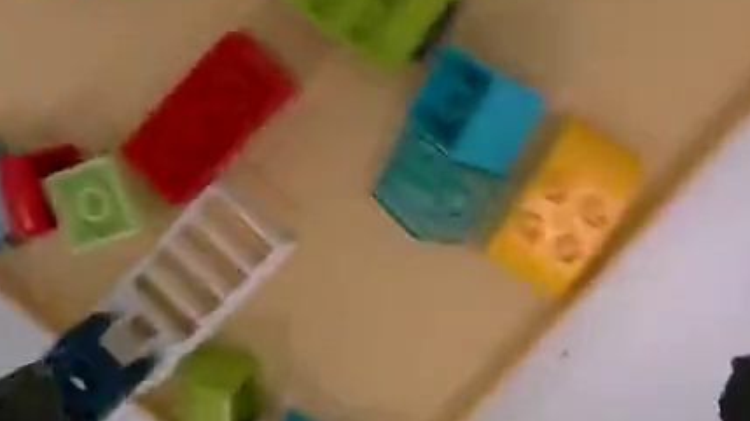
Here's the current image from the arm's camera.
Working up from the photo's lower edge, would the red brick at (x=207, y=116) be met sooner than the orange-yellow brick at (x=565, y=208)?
no
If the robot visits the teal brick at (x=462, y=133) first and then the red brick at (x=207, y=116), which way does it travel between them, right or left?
left
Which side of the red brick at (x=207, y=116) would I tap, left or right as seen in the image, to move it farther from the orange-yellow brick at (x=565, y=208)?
right
